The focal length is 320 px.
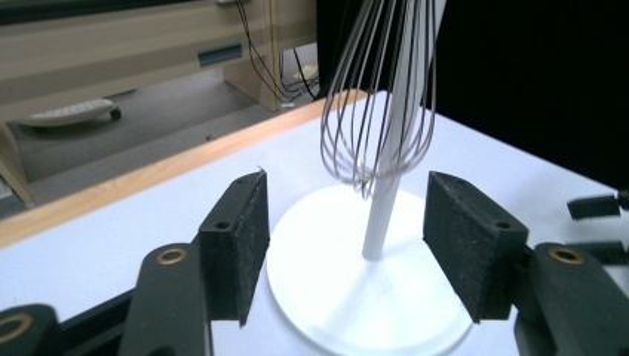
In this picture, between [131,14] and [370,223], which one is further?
[131,14]

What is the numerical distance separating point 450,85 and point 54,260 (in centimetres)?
94.4

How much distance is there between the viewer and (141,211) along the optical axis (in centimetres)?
37.5

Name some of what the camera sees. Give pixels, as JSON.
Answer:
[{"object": "whisk wires", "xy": [379, 111]}]

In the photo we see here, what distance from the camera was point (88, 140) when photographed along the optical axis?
155.5 centimetres

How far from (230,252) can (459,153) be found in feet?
1.529

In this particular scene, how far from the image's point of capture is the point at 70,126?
5.383ft

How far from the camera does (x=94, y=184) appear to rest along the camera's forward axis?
1.317 metres

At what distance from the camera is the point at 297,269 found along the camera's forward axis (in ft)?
1.012

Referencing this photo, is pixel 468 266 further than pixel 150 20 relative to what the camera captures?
No

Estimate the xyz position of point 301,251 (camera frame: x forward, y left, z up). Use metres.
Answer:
(0.325, 0.013, -0.074)

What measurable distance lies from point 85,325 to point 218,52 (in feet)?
5.040

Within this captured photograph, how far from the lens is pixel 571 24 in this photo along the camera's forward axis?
658 millimetres

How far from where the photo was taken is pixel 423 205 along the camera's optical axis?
0.378 meters

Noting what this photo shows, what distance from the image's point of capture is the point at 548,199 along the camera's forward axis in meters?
0.400

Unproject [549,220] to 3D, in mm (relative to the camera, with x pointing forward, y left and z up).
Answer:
(372, -274, -49)

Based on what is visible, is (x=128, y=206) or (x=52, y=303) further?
(x=128, y=206)

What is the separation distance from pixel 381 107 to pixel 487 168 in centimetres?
21.3
